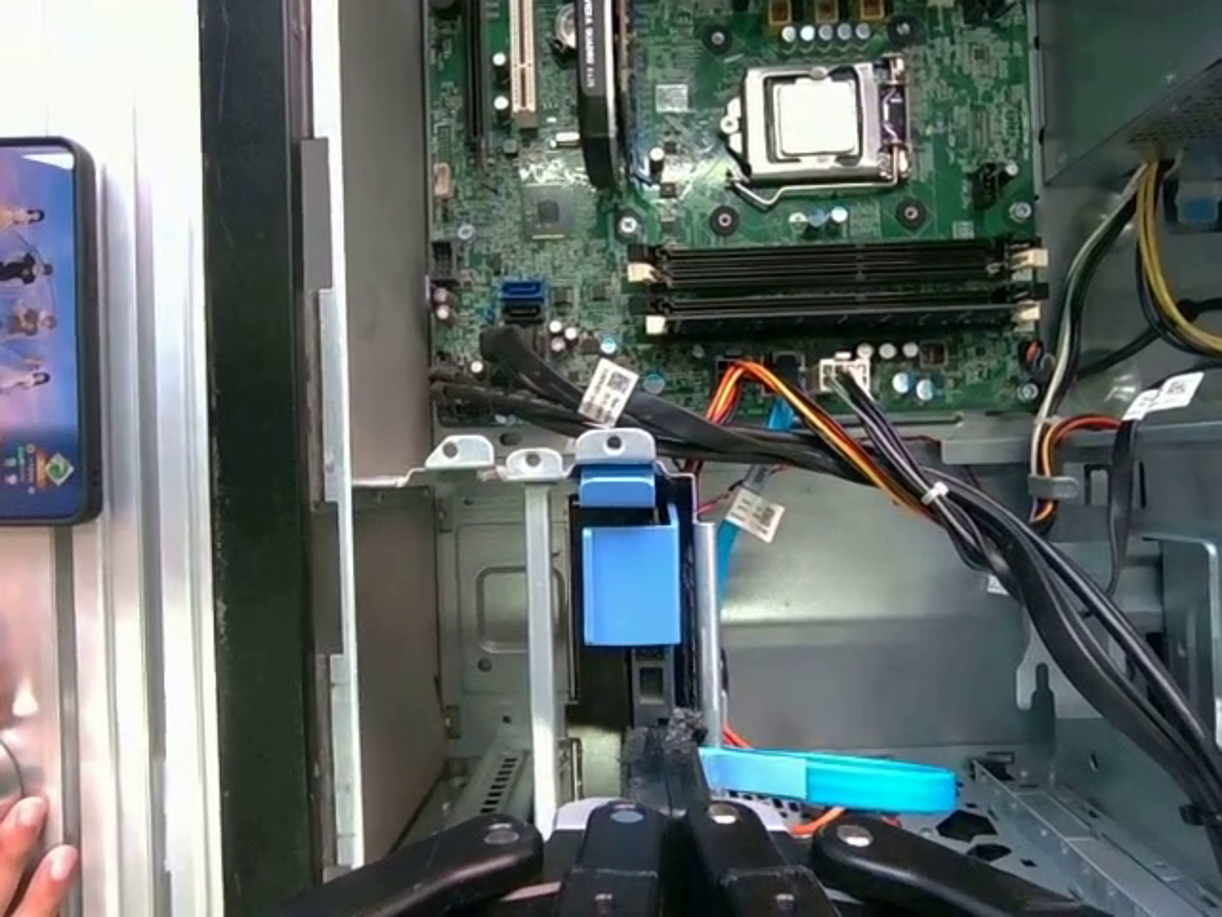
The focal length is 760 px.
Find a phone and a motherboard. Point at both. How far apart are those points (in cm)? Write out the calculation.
Phone: pixel (48, 205), depth: about 31.9 cm
Motherboard: pixel (684, 186), depth: about 30.4 cm
Difference in the image plane: about 27.0 cm
Depth difference = 31.9 - 30.4 = 1.5 cm
Straight-line distance = sqrt(difference in the image plane^2 + depth difference^2) = sqrt(27.0^2 + 1.5^2) = 27.0 cm
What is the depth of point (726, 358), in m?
0.29
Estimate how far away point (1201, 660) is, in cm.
27.7
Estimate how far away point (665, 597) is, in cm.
16.5
